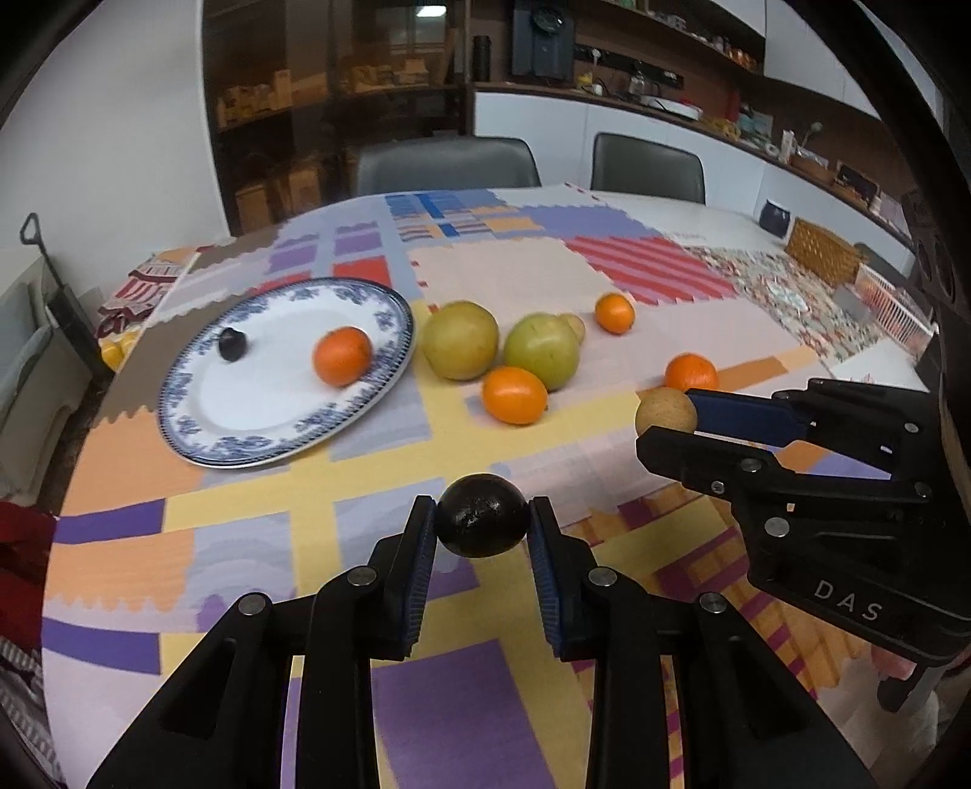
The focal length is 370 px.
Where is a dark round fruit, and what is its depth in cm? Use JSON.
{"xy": [483, 513], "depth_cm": 11.0}
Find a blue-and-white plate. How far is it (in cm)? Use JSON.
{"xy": [258, 409], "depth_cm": 22.1}
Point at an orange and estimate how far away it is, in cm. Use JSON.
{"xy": [341, 354], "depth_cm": 21.5}
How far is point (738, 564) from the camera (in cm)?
15.5
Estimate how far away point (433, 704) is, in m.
0.117
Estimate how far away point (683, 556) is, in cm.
16.1
